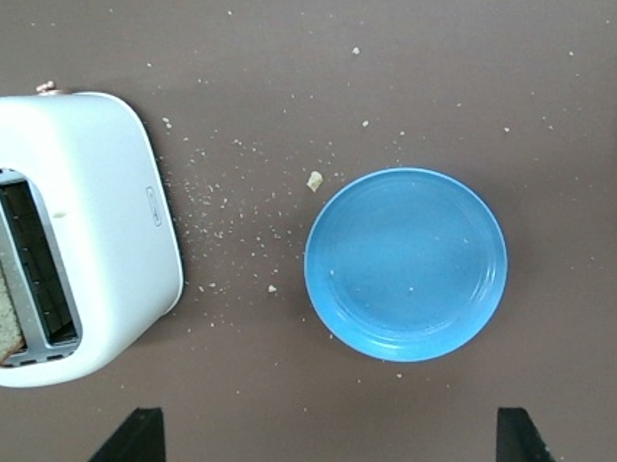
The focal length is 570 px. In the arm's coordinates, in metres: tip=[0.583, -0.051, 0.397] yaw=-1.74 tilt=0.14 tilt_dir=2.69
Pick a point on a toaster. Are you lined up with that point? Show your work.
Toaster: at (54, 164)
Where the gripper would land: (373, 183)
Gap right in the picture: about -0.223 m
Gap up in the picture: about 0.042 m
Picture right, in the arm's axes = (cos(yaw), sin(yaw)) = (cos(-1.74), sin(-1.74)) = (-0.168, -0.986)
Picture up, in the arm's axes = (-sin(yaw), cos(yaw)) = (0.986, -0.168)
Move = gap right * picture right + gap up * picture up = -0.223 * (-0.168, -0.986) + 0.042 * (0.986, -0.168) = (0.079, 0.213) m
New position = tip + move = (0.583, -0.051) + (0.079, 0.213) = (0.662, 0.162) m
Length of the move = sqrt(0.079^2 + 0.213^2) = 0.227 m
Lined up (within 0.02 m)? 0.227 >= 0.02, so no
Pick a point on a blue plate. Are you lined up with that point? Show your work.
Blue plate: at (408, 247)
Where the gripper would land: (373, 183)
Gap right in the picture: about 0.034 m
Gap up in the picture: about -0.066 m
Picture right, in the arm's axes = (cos(yaw), sin(yaw)) = (cos(-1.74), sin(-1.74)) = (-0.168, -0.986)
Picture up, in the arm's axes = (-sin(yaw), cos(yaw)) = (0.986, -0.168)
Move = gap right * picture right + gap up * picture up = 0.034 * (-0.168, -0.986) + (-0.066) * (0.986, -0.168) = (-0.071, -0.022) m
New position = tip + move = (0.583, -0.051) + (-0.071, -0.022) = (0.512, -0.073) m
Length of the move = sqrt((-0.071)^2 + (-0.022)^2) = 0.074 m
Lined up (within 0.02 m)? 0.074 >= 0.02, so no
